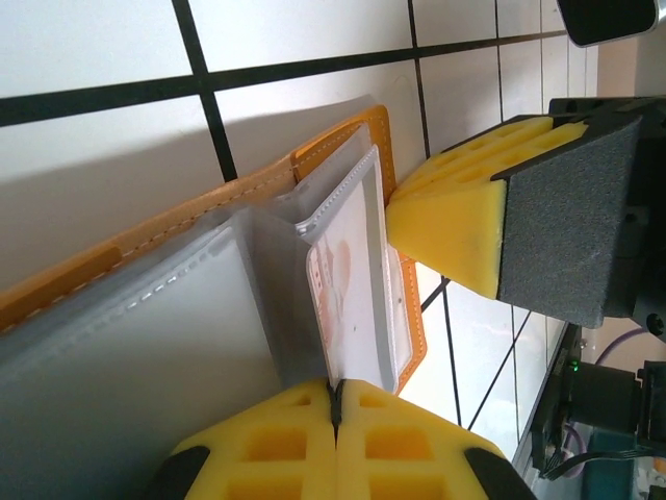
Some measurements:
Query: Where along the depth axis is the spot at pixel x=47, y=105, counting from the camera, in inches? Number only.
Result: 2.6
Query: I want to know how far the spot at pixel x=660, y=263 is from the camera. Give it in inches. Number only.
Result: 4.7
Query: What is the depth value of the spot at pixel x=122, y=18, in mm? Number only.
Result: 74
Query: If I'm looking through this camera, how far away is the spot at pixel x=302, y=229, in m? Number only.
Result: 0.084
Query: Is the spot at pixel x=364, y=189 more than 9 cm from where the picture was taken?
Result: yes
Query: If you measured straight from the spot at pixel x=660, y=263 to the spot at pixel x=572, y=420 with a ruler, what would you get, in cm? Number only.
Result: 37.0
